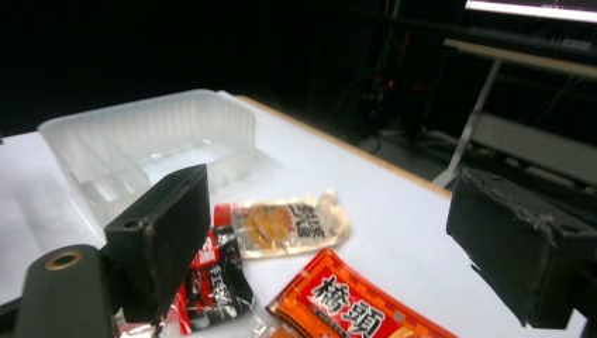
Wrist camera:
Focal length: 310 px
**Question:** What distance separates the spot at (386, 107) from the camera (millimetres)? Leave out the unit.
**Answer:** 2095

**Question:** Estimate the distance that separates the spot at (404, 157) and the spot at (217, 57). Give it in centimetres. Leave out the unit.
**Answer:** 121.9

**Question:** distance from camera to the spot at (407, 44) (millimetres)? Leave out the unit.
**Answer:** 1943

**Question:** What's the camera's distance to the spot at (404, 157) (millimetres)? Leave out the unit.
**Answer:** 1885

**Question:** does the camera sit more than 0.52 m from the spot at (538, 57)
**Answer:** Yes

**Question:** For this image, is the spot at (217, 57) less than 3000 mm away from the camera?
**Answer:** Yes

